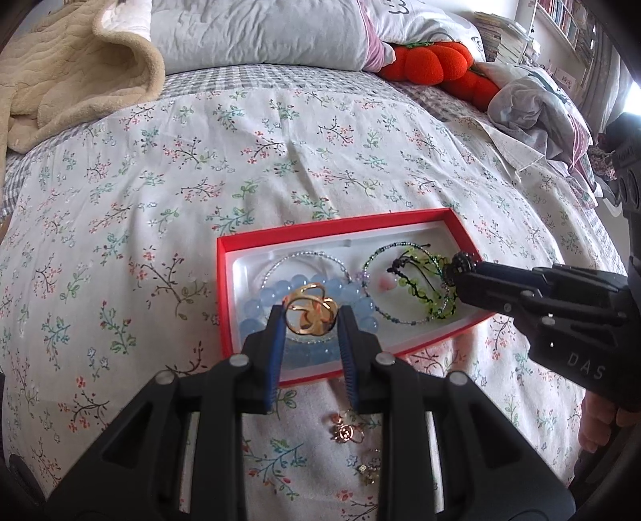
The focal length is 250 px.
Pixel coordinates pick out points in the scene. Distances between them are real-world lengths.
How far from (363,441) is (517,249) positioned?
0.30 meters

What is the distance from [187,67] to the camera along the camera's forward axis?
1.411 ft

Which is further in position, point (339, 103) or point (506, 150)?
point (506, 150)

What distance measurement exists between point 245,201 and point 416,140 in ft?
1.01

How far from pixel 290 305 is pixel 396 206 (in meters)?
0.18

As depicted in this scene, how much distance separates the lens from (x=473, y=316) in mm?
128

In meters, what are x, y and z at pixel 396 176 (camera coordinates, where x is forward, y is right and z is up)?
(0.292, 0.111, 0.097)

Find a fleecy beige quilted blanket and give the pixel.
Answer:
(72, 67)

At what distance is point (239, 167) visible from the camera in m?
0.29

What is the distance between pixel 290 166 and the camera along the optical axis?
287mm

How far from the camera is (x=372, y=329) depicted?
5.26 inches

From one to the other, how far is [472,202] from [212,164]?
1.148 ft

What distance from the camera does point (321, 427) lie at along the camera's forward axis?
0.439 feet

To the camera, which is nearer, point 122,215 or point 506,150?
point 122,215

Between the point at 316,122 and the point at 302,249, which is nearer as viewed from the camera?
the point at 302,249

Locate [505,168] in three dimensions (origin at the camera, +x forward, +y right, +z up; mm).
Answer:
(369, 407, 173)

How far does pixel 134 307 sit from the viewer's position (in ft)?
0.51

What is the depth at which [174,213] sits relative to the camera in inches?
8.59

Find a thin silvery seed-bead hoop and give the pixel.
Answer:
[304,254]

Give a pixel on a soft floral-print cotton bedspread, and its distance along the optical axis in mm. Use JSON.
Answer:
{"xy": [200, 180], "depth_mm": 266}
